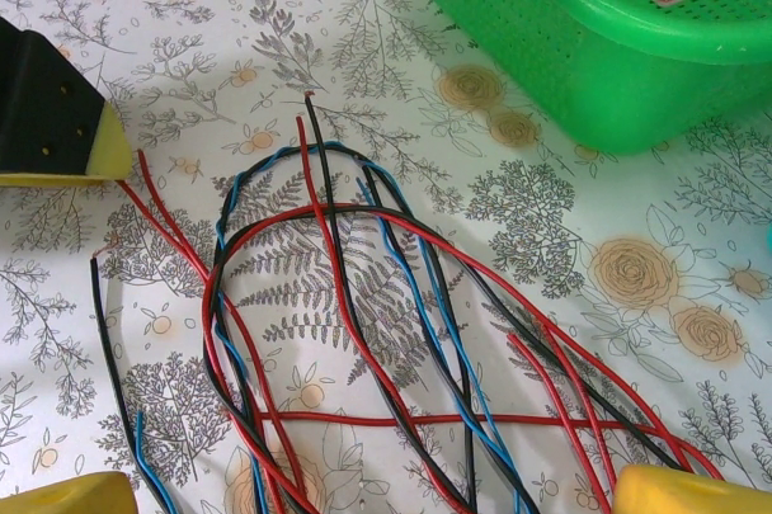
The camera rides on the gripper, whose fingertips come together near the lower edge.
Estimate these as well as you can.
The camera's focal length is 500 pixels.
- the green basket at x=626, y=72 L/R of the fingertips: Right.
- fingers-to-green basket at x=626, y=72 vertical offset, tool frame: 7.3 cm up.
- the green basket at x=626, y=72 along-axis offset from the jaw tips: 16.0 cm.
